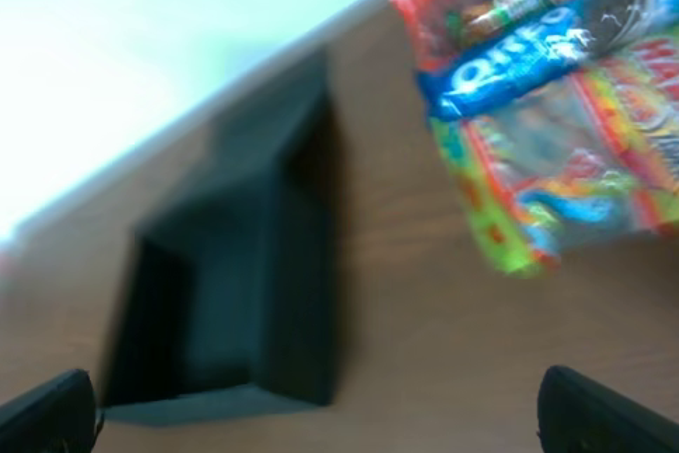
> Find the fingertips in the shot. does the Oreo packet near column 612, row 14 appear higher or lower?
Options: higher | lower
higher
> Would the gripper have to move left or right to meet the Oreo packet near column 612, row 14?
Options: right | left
right
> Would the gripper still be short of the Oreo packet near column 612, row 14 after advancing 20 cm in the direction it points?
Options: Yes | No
Yes
